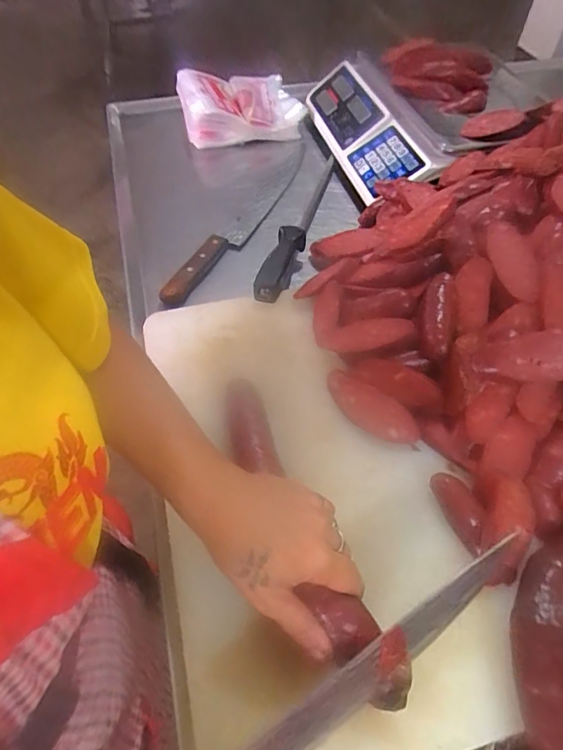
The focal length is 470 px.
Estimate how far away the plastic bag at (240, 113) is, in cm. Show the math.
Edges: (181, 108), (306, 109)
True size across the view ≈ 21.5 cm
Size in pixels = √((306 − 181)² + (109 − 108)²) = 125 px
Depth = focal length × true size / size in pixels = 470 × 21.5 / 125 = 80.8 cm
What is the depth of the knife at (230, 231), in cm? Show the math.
Edges: (304, 153), (165, 308)
True size across the view ≈ 29.3 cm
Size in pixels = √((304 − 165)² + (308 − 153)²) = 208 px
Depth = focal length × true size / size in pixels = 470 × 29.3 / 208 = 66.2 cm
